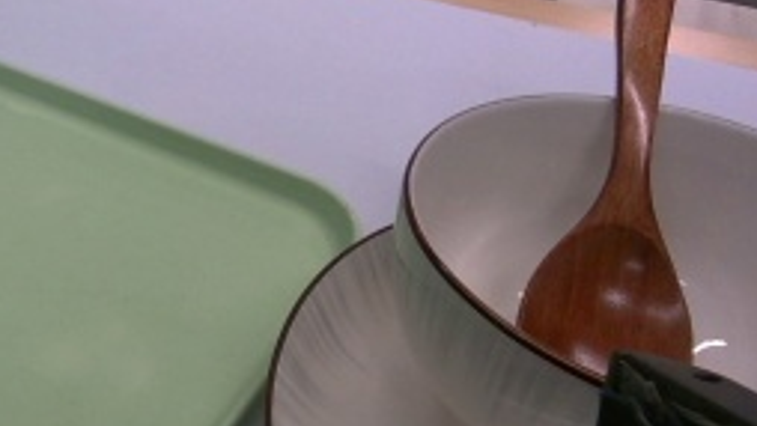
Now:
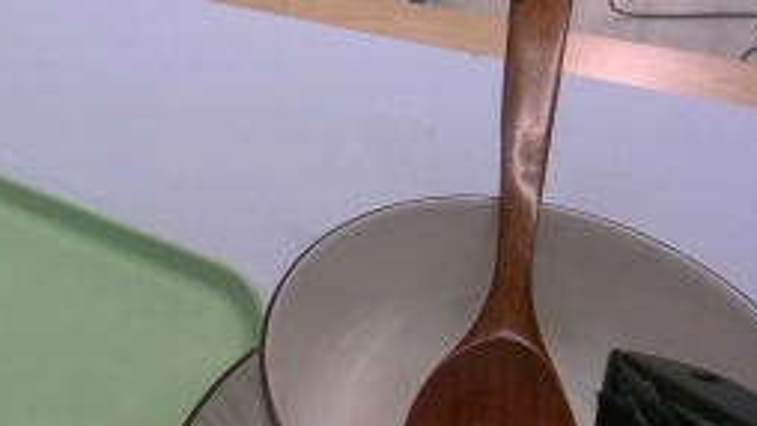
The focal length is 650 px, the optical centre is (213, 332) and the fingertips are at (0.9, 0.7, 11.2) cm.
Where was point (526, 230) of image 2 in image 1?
[644, 125]
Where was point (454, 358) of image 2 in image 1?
[571, 239]
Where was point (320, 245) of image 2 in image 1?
[438, 132]
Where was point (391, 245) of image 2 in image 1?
[509, 137]
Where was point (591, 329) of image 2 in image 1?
[709, 223]
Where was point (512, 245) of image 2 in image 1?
[631, 137]
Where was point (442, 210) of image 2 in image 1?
[556, 106]
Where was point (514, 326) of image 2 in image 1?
[631, 212]
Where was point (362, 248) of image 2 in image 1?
[475, 141]
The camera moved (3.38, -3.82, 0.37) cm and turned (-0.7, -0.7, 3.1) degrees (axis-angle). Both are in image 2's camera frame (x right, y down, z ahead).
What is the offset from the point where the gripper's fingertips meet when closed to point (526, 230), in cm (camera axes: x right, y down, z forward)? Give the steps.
Same point in image 1: (644, 125)
Lens distortion: small
Without the rotation = (644, 125) rotated by (0.7, 0.7, -3.1) degrees = (645, 91)
Parallax in y = 91 − 230 = -139 px
Pixels from centre = 91 − 332 = -241 px
Depth = (focal length × move down − pixels from centre × move ahead) / parallax = (650 × (-3.82) − (-241) × 0.37) / (-139) = (-2483 − (-89.17)) / (-139) = -2393.83 / (-139) = 17.2 cm
Right of the camera = (x − centre x) × depth / focal length = (526 − 213) × 17.2 / 650 = 8.3 cm
Down from the camera = (y − centre y) × depth / focal length = (230 − 332) × 17.2 / 650 = -2.7 cm
Offset = (right, down, depth) − fingertips = (8.3, -2.7, 17.2) − (0.9, 0.7, 11.2) = (7.4, -3.4, 6.0) cm
Would the fingertips close on that exact spot? no
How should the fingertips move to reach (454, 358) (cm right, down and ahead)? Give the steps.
Same point in image 1: (571, 239)
Lens distortion: small
Without the rotation = (571, 239) rotated by (0.7, 0.7, -3.1) degrees = (576, 211)
Parallax in y = 211 − 358 = -147 px
Pixels from centre = 211 − 332 = -121 px
Depth = (focal length × move down − pixels from centre × move ahead) / parallax = (650 × (-3.82) − (-121) × 0.37) / (-147) = (-2483 − (-44.77)) / (-147) = -2438.23 / (-147) = 16.6 cm
Right of the camera = (x − centre x) × depth / focal length = (454 − 213) × 16.6 / 650 = 6.2 cm
Down from the camera = (y − centre y) × depth / focal length = (358 − 332) × 16.6 / 650 = 0.7 cm
Offset = (right, down, depth) − fingertips = (6.2, 0.7, 16.6) − (0.9, 0.7, 11.2) = (5.3, 0.0, 5.4) cm
Would the fingertips close on that exact spot? no
